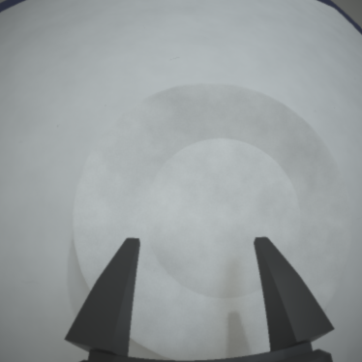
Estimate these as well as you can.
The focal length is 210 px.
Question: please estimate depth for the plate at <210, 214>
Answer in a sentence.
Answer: I'd say 15.6 cm.

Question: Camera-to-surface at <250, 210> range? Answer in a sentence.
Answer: I'd estimate 15.9 cm.

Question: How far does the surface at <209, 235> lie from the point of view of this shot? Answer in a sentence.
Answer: The camera is 15.0 cm from the surface at <209, 235>.

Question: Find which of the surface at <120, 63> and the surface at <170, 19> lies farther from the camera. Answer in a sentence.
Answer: I think the surface at <170, 19>.

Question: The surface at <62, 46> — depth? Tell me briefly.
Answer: Depth: 21.7 cm.

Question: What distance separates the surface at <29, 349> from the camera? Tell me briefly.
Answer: About 10.5 cm from the camera.

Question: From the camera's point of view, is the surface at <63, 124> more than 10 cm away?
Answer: Yes.

